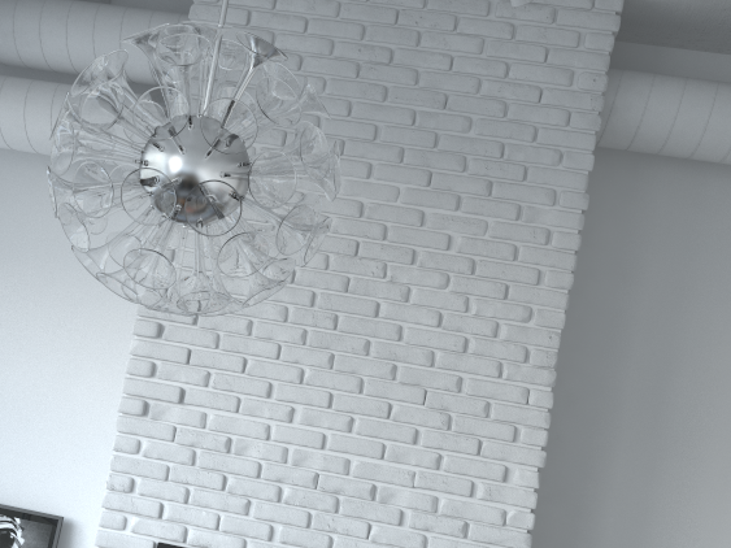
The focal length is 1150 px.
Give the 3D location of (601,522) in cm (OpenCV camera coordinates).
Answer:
(99, 104, 485)

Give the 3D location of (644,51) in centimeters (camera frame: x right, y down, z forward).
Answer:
(118, -94, 504)

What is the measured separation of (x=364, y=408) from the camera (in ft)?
14.4

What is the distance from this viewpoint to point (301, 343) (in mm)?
4458

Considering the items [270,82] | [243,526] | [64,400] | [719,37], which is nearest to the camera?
[270,82]

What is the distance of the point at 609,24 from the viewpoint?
14.7ft

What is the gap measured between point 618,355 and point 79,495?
2.45 meters

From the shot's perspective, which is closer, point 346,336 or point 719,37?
point 346,336

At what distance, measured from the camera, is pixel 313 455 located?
4.41 meters

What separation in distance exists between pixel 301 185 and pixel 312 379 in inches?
30.1

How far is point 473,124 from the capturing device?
4.50 m

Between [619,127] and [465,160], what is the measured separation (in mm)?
625

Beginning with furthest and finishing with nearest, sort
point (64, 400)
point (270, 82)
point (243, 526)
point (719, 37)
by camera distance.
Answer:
1. point (64, 400)
2. point (719, 37)
3. point (243, 526)
4. point (270, 82)

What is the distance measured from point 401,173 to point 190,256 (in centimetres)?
89

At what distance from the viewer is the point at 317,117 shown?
14.9 ft

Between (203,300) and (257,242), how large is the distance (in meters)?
0.18

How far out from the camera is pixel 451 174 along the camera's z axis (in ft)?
14.7

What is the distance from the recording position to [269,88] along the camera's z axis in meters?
2.03

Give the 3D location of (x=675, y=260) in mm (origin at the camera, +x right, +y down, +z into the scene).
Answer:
(1300, -54, 4936)

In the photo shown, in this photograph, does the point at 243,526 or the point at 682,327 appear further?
the point at 682,327

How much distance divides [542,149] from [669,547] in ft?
5.75

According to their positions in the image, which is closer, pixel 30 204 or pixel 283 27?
pixel 283 27

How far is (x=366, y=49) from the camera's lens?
4551 millimetres
